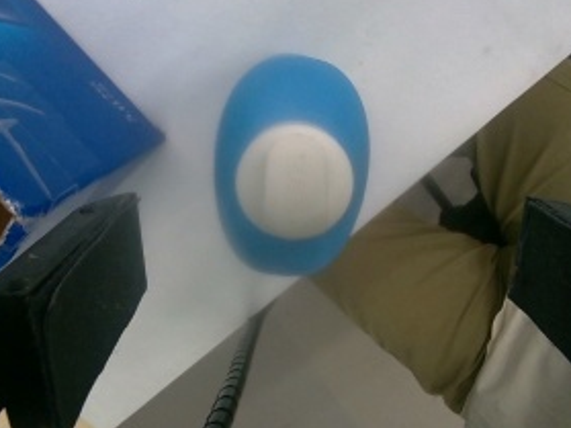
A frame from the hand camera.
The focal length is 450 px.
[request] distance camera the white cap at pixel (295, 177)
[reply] 4.5 inches
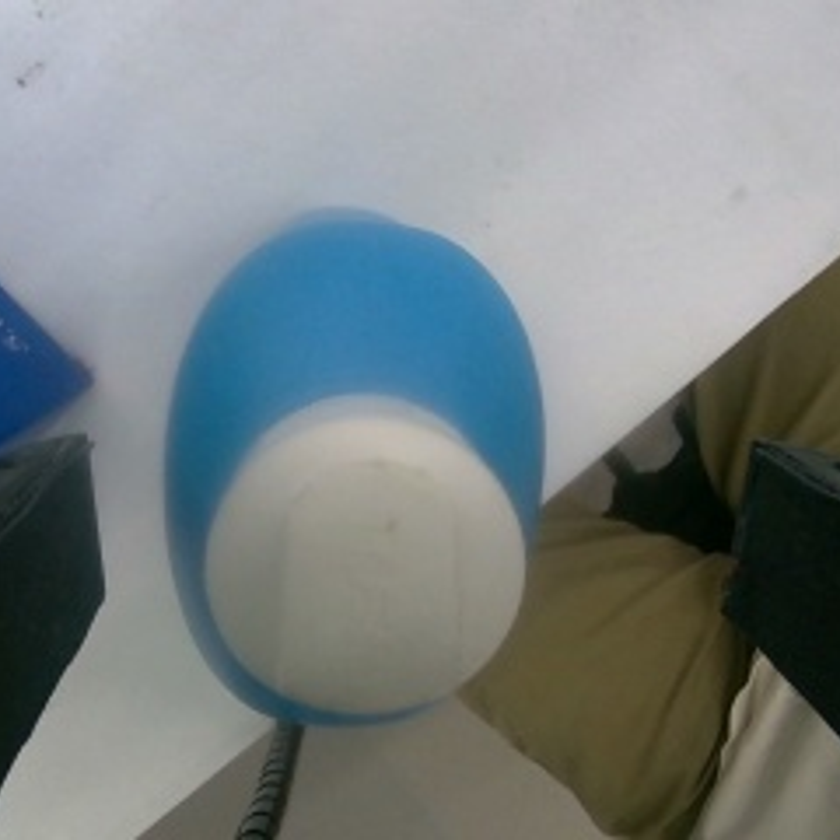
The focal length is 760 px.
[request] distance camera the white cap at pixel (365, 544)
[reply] 2.7 inches
